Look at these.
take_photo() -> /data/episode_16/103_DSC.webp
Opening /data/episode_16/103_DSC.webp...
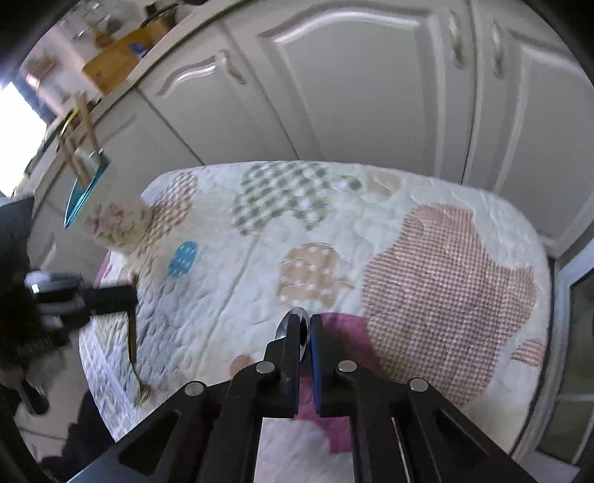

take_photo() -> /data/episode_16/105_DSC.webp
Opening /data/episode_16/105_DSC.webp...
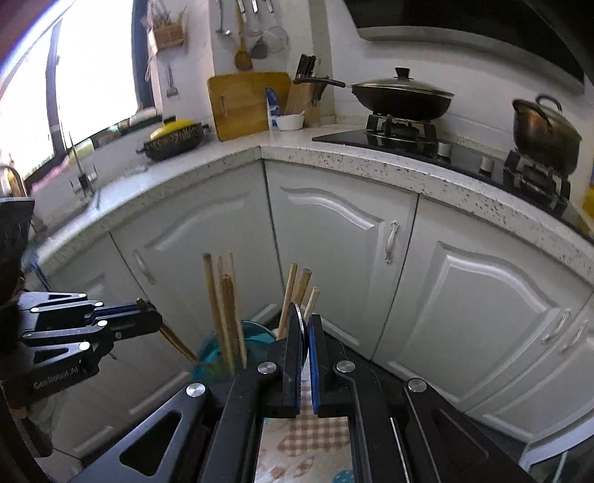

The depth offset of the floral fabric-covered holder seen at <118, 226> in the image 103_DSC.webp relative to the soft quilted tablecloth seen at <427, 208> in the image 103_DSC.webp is 3.8 inches.
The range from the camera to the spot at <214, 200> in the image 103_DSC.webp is 9.3 inches.
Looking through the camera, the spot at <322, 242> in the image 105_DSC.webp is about 25.3 inches away.
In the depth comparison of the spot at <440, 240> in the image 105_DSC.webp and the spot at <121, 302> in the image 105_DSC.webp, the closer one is the spot at <440, 240> in the image 105_DSC.webp.
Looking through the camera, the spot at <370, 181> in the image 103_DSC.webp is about 6.6 inches away.
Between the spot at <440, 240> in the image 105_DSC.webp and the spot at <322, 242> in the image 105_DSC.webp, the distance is 13.1 inches.
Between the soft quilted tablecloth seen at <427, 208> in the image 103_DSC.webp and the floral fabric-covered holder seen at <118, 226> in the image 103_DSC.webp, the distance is 13.9 inches.
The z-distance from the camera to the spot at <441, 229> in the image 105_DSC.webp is 14.5 inches.
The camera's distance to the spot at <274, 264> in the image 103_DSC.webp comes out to 6.7 inches.
